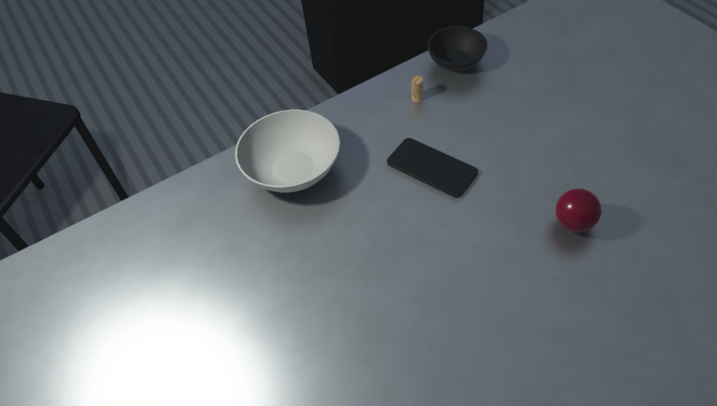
Relative to the camera, the bowl seen at [287, 150] sits at a depth of 44 in.
distance from the phone seen at [433, 167] to the surface at [334, 36] is roughly 52 in
Measured point to point, the ball seen at [578, 210] and the bowl seen at [287, 150] are 20 in apart.
Taking the surface at [475, 174] as the reference, the surface at [334, 36] is farther away by 47 in.
